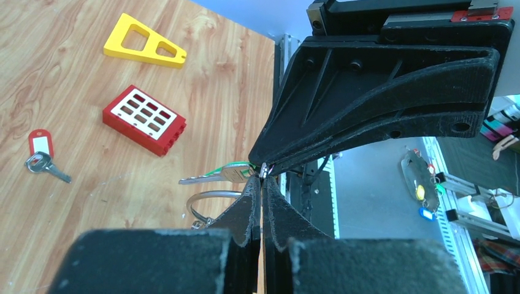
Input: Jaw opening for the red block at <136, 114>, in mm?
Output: 68 mm
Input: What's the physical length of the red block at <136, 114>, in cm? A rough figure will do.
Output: 10 cm
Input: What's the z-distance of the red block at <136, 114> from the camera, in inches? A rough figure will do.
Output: 15 in
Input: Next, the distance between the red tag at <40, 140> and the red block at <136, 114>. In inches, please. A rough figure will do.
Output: 5 in
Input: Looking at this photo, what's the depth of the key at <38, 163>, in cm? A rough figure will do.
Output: 32 cm
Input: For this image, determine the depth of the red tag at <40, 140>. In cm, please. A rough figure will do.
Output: 33 cm
